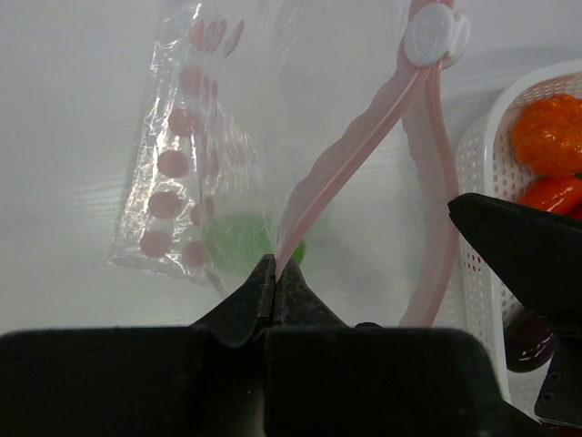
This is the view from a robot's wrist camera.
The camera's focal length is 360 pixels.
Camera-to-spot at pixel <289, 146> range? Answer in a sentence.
The distance between the lens and the spot at pixel <289, 146> is 35.5 cm.

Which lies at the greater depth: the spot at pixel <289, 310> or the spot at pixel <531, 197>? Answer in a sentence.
Of the spot at pixel <289, 310> and the spot at pixel <531, 197>, the one with the larger depth is the spot at pixel <531, 197>.

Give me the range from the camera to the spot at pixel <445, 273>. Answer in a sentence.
The spot at pixel <445, 273> has a depth from the camera of 38.9 cm.

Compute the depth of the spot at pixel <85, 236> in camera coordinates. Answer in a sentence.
Looking through the camera, the spot at pixel <85, 236> is about 34.1 cm away.

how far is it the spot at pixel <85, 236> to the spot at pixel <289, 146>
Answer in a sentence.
The distance separating the spot at pixel <85, 236> and the spot at pixel <289, 146> is roughly 21.6 cm.

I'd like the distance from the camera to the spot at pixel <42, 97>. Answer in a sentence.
The distance from the camera to the spot at pixel <42, 97> is 32.4 cm.

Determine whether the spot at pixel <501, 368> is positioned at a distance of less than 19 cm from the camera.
no

